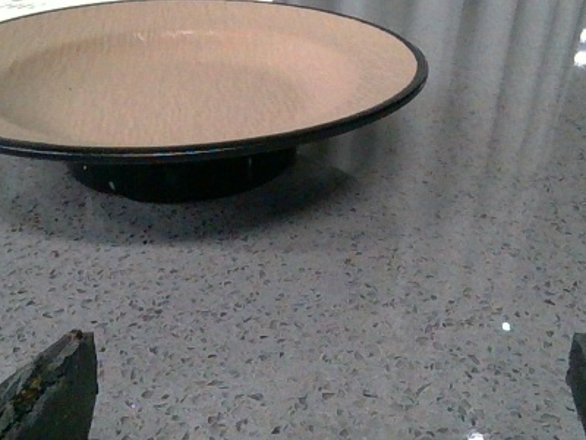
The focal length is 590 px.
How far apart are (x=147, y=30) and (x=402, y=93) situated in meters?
0.180

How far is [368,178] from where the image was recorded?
26.8 centimetres

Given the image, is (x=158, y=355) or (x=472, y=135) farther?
(x=472, y=135)

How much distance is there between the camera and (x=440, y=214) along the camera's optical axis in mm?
241

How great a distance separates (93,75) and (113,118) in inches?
1.57

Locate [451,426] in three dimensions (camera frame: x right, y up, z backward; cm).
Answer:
(4.0, -5.2, -14.9)

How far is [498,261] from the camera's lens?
0.213m

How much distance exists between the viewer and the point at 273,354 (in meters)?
0.169

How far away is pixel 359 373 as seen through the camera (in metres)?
0.164

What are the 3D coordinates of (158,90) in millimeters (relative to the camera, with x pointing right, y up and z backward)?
(-71, 69, -306)

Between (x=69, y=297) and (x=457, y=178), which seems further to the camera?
(x=457, y=178)

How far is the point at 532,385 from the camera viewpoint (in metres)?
0.161

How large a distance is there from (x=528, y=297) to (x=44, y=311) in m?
0.157

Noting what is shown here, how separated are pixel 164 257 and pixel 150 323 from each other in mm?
36

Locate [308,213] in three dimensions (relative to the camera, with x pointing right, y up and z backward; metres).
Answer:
(0.006, 0.003, -0.239)

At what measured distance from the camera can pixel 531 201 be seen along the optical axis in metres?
0.251

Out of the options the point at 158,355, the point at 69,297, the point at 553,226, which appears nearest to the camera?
the point at 158,355

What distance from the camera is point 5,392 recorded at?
0.258 feet

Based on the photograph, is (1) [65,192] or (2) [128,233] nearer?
(2) [128,233]

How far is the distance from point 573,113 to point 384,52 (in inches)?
5.31

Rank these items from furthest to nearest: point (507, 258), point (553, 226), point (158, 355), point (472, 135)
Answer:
point (472, 135) > point (553, 226) > point (507, 258) > point (158, 355)

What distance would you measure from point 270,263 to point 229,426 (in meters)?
0.072

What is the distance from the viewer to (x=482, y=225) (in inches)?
9.20
